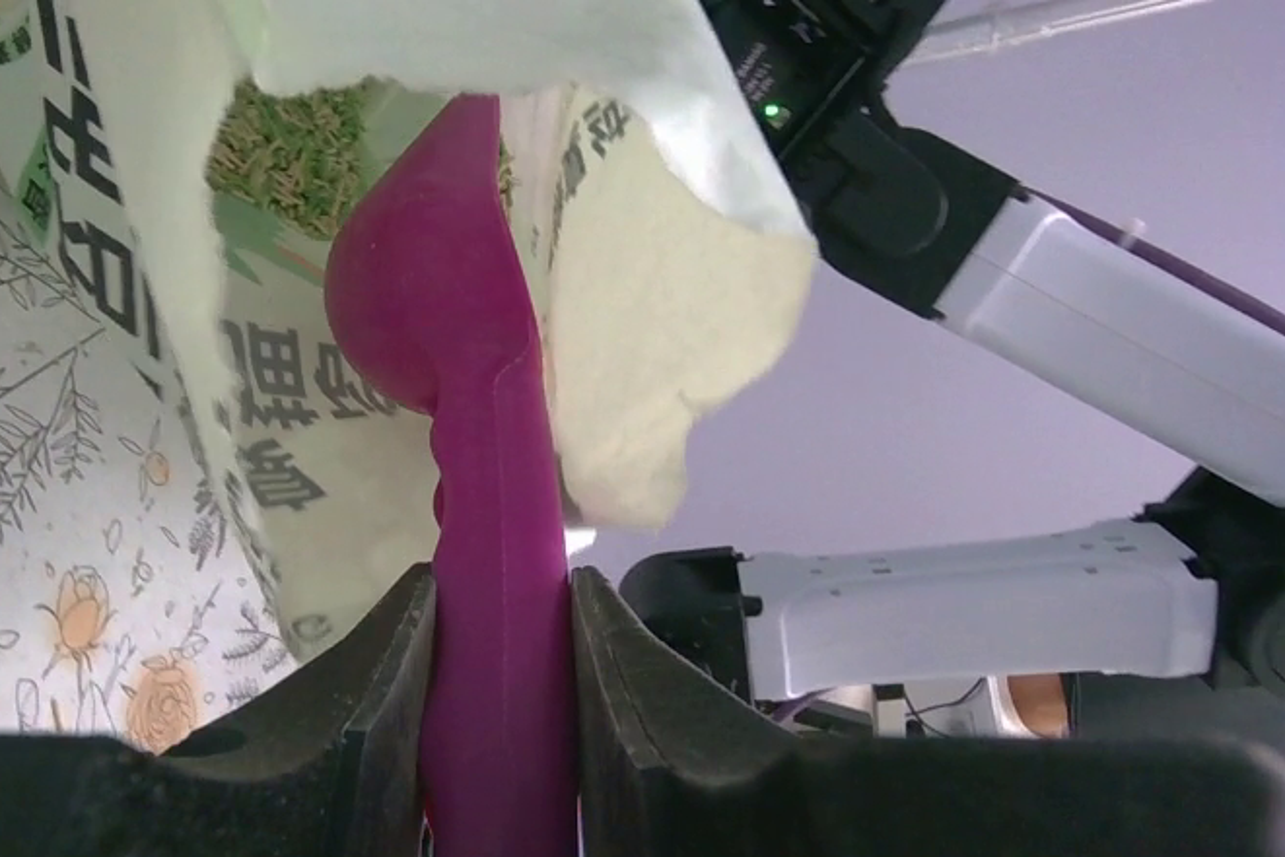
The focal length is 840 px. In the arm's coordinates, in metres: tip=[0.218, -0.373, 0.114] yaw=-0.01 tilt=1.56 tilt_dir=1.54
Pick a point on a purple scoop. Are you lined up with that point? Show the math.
Purple scoop: at (440, 292)
Spot straight below the gripper: (10, 644)
Error right in the picture: about -0.032 m (measured parallel to the ground, though from here the point appears right of the landing spot)
Error up in the picture: about 0.042 m
Picture right, in the arm's axes = (cos(yaw), sin(yaw)) = (cos(-0.01), sin(-0.01)) = (1.000, -0.010)
Picture up, in the arm's axes = (-sin(yaw), cos(yaw)) = (0.010, 1.000)
Move = error right * picture right + error up * picture up = -0.032 * (1.000, -0.010) + 0.042 * (0.010, 1.000) = (-0.032, 0.042) m
New position = tip + move = (0.218, -0.373) + (-0.032, 0.042) = (0.186, -0.331) m
Length of the move = sqrt((-0.032)^2 + 0.042^2) = 0.053 m
Lined up (within 0.02 m)? 0.053 >= 0.02, so no
